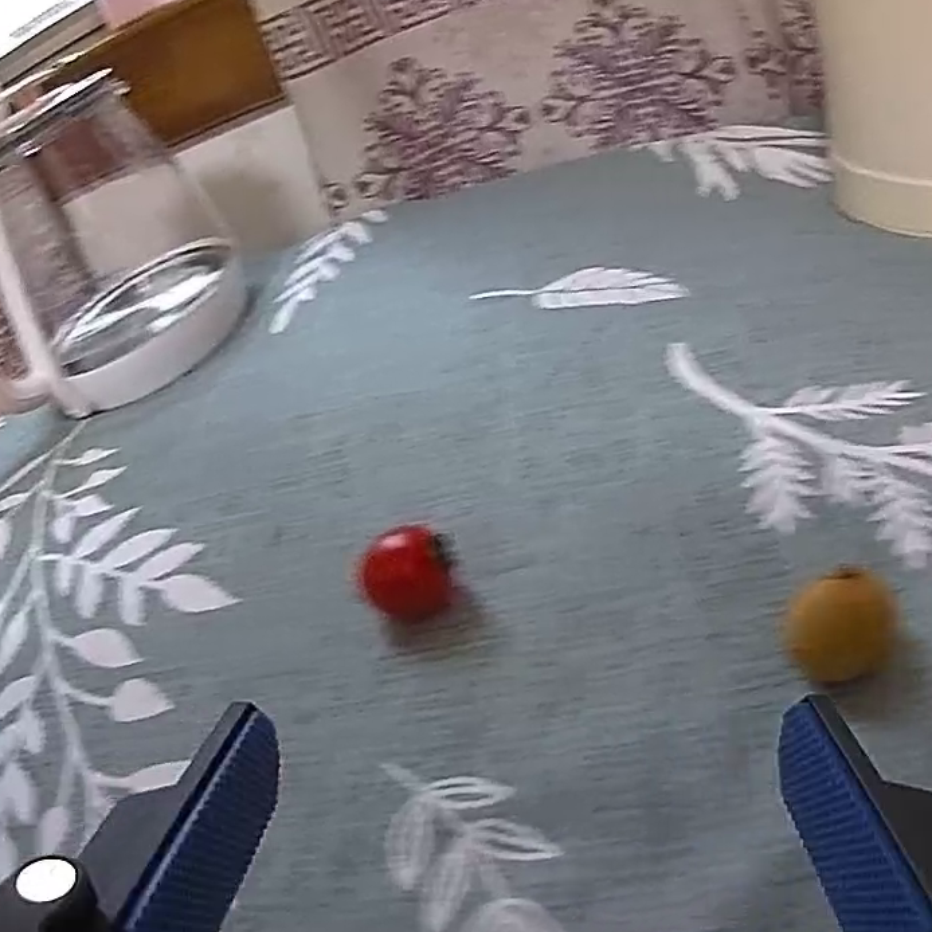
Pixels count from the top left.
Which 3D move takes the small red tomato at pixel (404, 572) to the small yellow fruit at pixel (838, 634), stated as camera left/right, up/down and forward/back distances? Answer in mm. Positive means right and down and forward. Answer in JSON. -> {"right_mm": 110, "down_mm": 10, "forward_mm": -59}
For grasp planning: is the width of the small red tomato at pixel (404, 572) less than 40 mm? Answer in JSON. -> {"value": true}
